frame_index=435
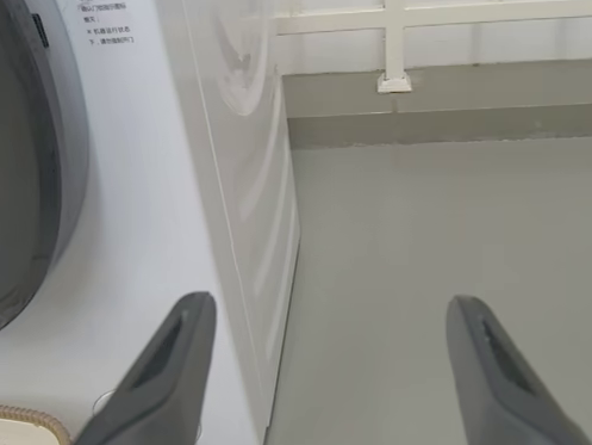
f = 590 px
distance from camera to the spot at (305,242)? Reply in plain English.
From the lens, the spot at (305,242) is about 91.4 cm away.

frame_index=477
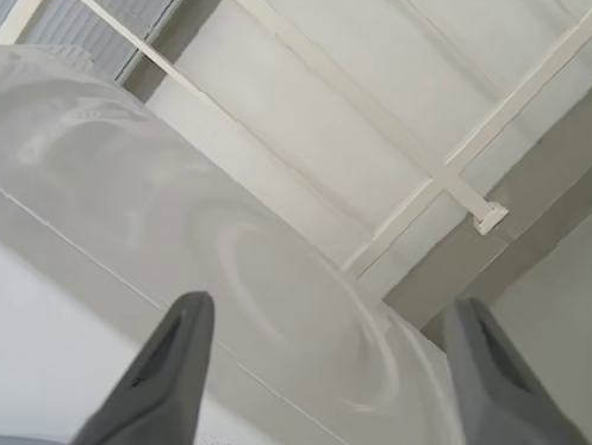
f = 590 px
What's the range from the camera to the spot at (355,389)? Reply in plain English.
The distance from the camera to the spot at (355,389) is 52.7 cm.

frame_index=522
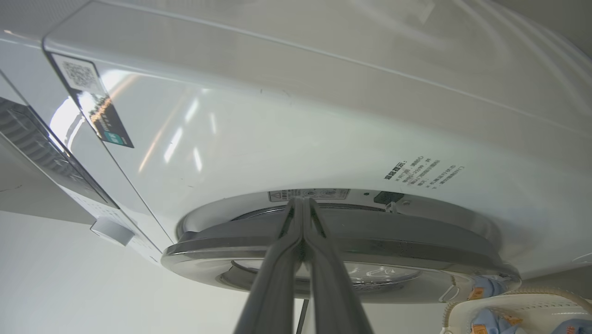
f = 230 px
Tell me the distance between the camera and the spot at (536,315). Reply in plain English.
In this image, the depth of the spot at (536,315) is roughly 34.8 cm.

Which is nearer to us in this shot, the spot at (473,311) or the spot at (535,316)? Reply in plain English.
In the depth comparison of the spot at (473,311) and the spot at (535,316), the closer one is the spot at (535,316).

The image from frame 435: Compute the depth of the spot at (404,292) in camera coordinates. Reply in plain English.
The spot at (404,292) sits 79.3 cm from the camera.

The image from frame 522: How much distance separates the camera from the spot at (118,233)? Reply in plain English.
The distance from the camera to the spot at (118,233) is 31.4 cm.

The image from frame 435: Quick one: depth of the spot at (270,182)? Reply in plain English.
The camera sees the spot at (270,182) at a depth of 68.6 cm.

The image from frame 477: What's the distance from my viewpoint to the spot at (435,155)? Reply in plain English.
The camera sees the spot at (435,155) at a depth of 112.7 cm.

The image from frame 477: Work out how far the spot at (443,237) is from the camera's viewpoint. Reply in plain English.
Relative to the camera, the spot at (443,237) sits at a depth of 127.1 cm.

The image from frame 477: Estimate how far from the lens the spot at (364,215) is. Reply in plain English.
Seen from the camera, the spot at (364,215) lies at a depth of 125.0 cm.

